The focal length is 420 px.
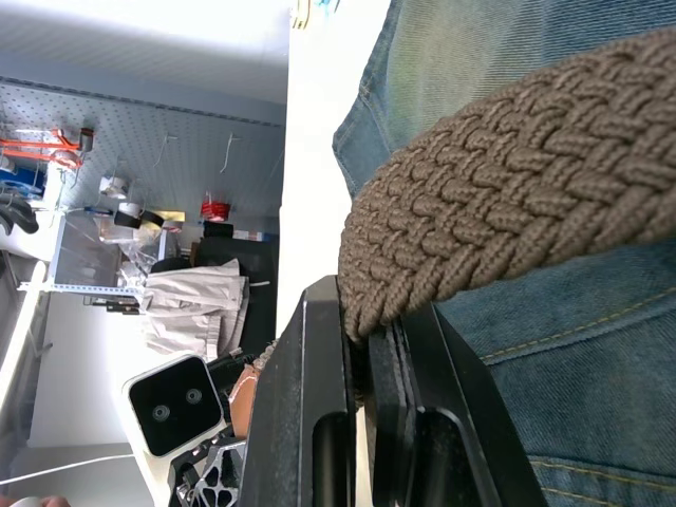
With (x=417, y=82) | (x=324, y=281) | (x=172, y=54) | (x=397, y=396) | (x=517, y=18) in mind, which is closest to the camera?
(x=397, y=396)

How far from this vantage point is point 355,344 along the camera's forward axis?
71 mm

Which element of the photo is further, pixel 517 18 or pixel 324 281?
pixel 517 18

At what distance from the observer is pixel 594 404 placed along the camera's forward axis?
12.5cm

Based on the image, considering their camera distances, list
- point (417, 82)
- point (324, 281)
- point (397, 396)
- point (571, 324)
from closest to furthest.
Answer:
point (397, 396) < point (324, 281) < point (571, 324) < point (417, 82)

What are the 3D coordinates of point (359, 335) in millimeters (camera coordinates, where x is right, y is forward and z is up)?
(4, 70, -15)

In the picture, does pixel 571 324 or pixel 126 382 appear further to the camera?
pixel 126 382

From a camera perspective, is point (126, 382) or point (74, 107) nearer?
point (126, 382)

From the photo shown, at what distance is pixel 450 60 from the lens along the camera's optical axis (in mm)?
235

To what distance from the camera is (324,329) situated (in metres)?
0.069

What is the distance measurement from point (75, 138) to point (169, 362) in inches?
43.27

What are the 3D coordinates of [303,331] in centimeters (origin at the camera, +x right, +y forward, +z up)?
(-0.5, 6.9, -1.4)

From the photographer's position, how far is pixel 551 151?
0.194 ft

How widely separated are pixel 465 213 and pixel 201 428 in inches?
8.17

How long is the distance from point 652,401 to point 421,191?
0.096 metres

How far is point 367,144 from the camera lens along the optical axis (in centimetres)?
35.1

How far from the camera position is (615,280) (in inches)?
4.78

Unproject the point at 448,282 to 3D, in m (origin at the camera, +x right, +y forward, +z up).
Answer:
(0.017, 0.061, -0.005)

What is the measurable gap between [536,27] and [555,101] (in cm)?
13.1

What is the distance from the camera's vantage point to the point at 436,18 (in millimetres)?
253

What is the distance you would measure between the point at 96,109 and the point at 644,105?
1.139 m

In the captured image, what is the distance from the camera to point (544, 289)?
145 mm

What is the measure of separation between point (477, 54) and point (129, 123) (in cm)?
101.9
